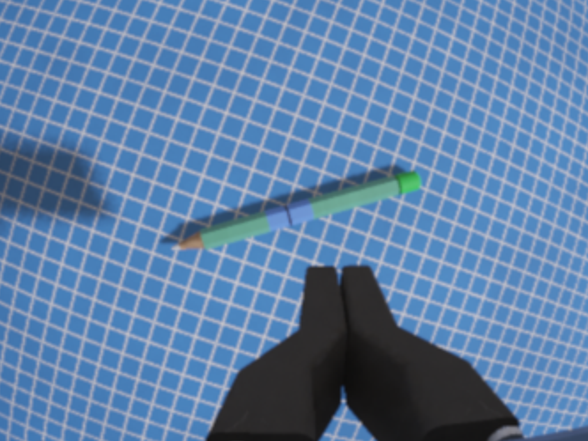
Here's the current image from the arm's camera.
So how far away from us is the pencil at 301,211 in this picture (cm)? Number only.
16.1

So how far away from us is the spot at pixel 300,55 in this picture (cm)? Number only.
16.7

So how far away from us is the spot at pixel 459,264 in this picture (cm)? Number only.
17.7

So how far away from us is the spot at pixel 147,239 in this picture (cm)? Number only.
16.2

